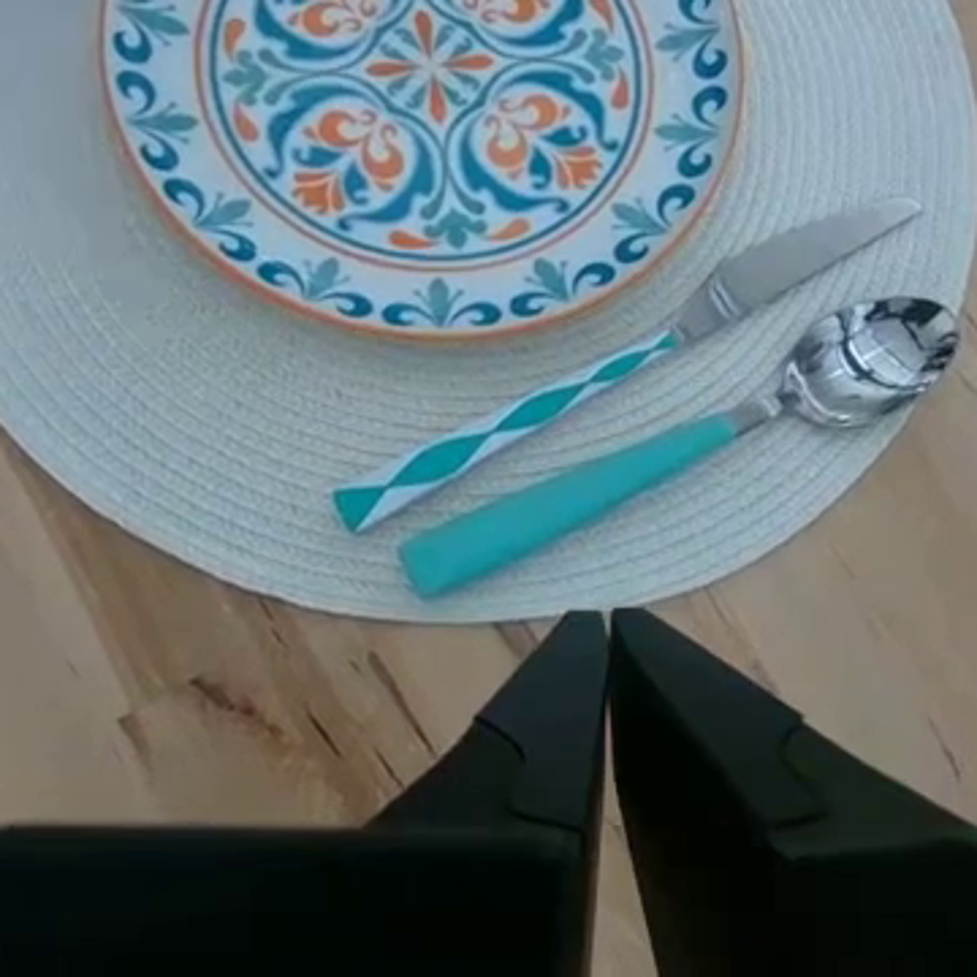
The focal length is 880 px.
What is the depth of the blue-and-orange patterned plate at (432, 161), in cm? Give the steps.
Physical size: about 18.1 cm
Edges: (139, 169), (723, 169)
Size in pixels = 723 - 139 = 584 px
Depth = focal length * physical size / size in pixels = 880 * 18.1 / 584 = 27.3 cm
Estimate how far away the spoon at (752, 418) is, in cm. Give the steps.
Physical size: about 19.1 cm
Edges: (416, 586), (953, 318)
Size in pixels = sqrt((953 - 416)^2 + (586 - 318)^2) = 600 px
Depth = focal length * physical size / size in pixels = 880 * 19.1 / 600 = 28.0 cm
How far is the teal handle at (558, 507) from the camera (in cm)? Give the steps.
Physical size: about 11.4 cm
Edges: (407, 575), (740, 427)
Size in pixels = sqrt((740 - 407)^2 + (575 - 427)^2) = 364 px
Depth = focal length * physical size / size in pixels = 880 * 11.4 / 364 = 27.6 cm
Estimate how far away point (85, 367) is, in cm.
26.3
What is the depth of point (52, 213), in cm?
27.0
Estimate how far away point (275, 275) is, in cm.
25.9
